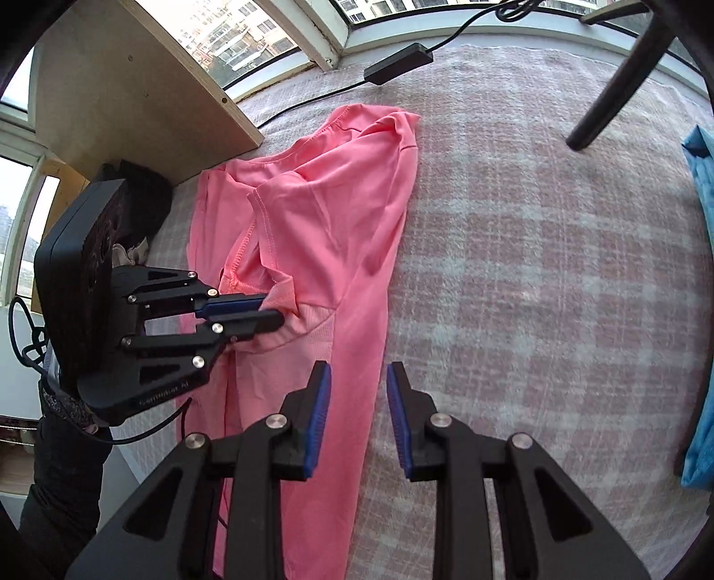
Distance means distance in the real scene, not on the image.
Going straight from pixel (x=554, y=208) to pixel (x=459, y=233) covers 0.07 m.
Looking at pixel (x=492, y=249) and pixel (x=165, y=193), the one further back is pixel (x=165, y=193).
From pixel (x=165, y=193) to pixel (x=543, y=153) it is 0.53 m.
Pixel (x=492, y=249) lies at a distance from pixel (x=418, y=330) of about 0.07 m.
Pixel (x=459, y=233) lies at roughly 0.16 m from the camera.
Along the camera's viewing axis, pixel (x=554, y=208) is 0.13 m out.
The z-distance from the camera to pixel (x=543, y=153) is 0.14 m.
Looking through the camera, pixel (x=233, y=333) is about 0.15 m away.
